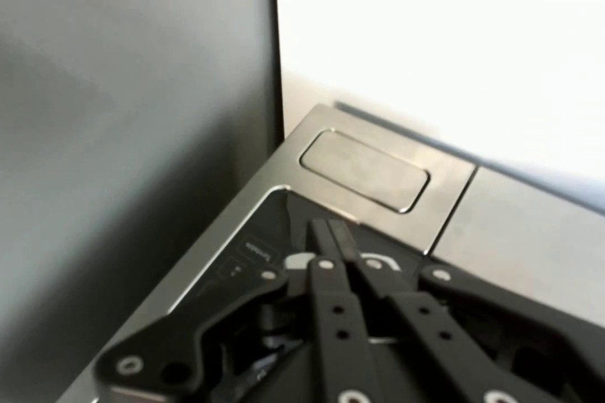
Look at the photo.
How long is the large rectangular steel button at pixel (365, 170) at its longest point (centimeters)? 6.3cm.
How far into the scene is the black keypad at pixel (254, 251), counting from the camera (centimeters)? 20.1cm.
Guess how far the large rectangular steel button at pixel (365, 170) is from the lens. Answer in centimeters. 22.0cm.
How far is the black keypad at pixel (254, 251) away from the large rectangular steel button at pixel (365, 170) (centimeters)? 7.4cm.
